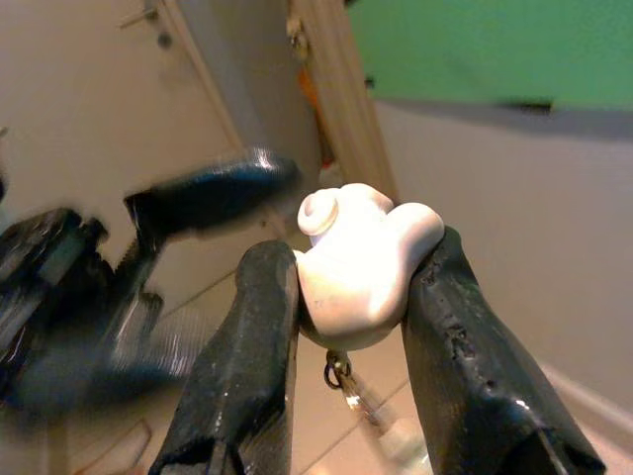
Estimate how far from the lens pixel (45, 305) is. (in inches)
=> 4.9 inches
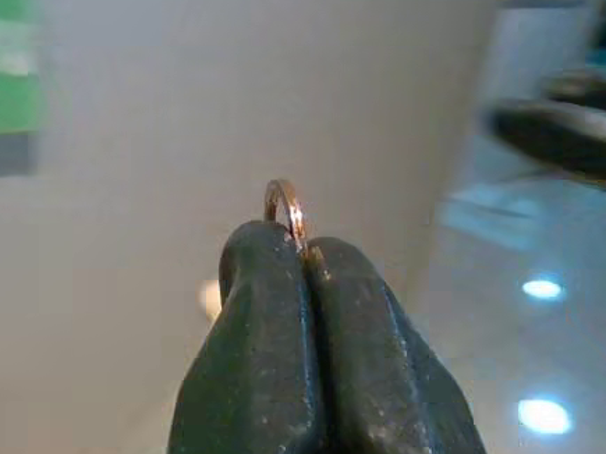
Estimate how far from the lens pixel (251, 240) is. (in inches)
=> 3.4 inches
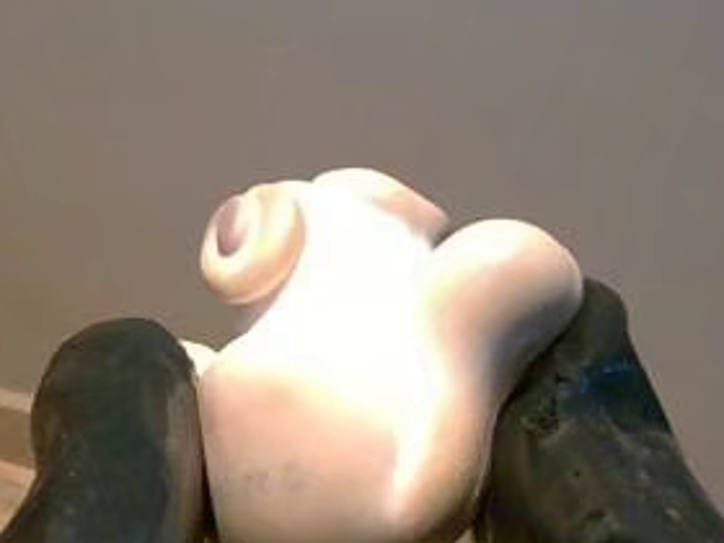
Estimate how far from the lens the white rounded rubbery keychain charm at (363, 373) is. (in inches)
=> 3.4 inches
